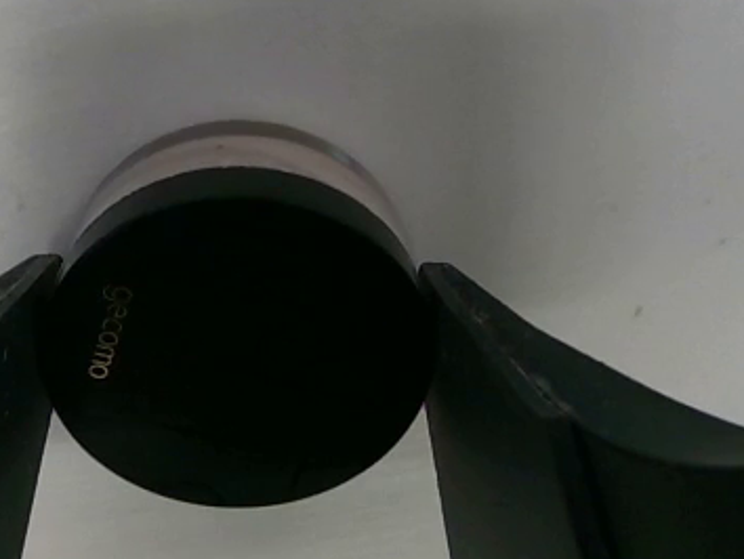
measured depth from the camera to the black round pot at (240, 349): 13 centimetres
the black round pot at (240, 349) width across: 6 centimetres
